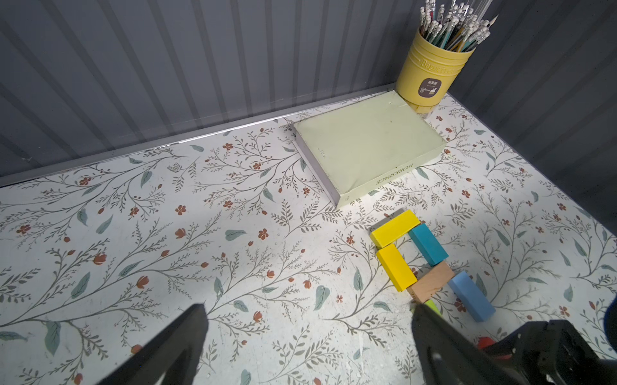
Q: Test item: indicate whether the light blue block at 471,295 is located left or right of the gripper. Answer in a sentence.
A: To bring the tool in line with the light blue block at 471,295, nudge it right.
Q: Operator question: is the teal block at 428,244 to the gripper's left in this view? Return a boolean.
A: False
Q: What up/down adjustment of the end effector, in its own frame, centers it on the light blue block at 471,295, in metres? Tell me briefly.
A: Move the gripper 0.180 metres down.
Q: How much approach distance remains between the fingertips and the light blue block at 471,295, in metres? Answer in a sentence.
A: The gripper's remaining advance to be level with the light blue block at 471,295 is 0.153 metres.
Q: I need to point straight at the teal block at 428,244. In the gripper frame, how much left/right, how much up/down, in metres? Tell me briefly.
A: You'd move 0.194 metres right and 0.141 metres down.
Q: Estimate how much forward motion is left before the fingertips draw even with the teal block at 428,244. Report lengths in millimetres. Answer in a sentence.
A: Measured along the approach axis, the fingertips are short of the teal block at 428,244 by 214 millimetres.
